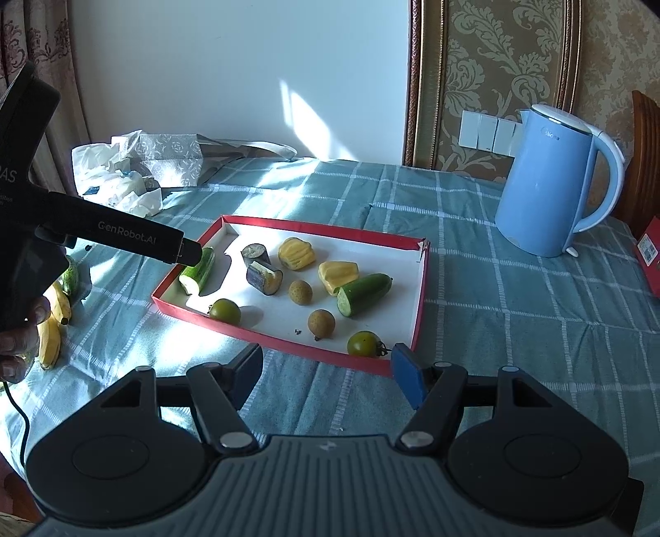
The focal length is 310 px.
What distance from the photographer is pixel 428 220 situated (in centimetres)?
49.5

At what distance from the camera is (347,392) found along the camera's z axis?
0.287 metres

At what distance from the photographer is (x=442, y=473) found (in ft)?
0.149

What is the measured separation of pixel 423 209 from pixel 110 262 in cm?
56.6

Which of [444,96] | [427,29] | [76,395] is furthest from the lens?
[444,96]

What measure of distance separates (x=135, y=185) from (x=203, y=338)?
45.3 cm

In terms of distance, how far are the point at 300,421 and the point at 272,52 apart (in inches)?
32.78

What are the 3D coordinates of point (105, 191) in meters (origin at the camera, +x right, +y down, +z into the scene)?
(-0.480, -0.181, 0.523)

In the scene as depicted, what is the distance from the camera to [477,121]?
1.918 feet

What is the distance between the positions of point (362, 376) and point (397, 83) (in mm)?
669

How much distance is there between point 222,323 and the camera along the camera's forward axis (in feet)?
1.029

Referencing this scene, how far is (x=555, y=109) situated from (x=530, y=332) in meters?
0.348

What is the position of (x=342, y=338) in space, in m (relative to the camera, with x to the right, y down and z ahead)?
(0.016, 0.068, 0.332)

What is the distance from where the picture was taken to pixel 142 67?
28.17 inches

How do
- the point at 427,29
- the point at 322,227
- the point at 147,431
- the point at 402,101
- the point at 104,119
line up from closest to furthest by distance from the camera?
the point at 147,431
the point at 322,227
the point at 427,29
the point at 402,101
the point at 104,119

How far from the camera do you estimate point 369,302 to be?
13.71 inches

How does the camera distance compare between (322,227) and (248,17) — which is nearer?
(322,227)

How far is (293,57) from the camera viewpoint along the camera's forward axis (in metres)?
0.656

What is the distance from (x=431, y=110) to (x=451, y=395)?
0.693 m

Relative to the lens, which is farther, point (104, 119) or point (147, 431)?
point (104, 119)

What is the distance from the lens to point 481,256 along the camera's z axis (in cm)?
42.8

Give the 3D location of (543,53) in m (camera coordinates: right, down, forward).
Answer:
(0.480, -0.494, 0.422)

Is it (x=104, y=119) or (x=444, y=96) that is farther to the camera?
(x=104, y=119)
